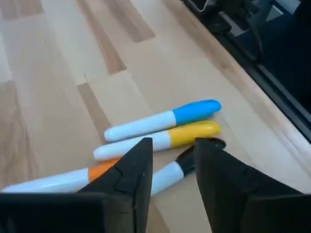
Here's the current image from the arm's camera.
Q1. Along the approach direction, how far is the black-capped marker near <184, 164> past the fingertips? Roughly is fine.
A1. Around 3 centimeters.

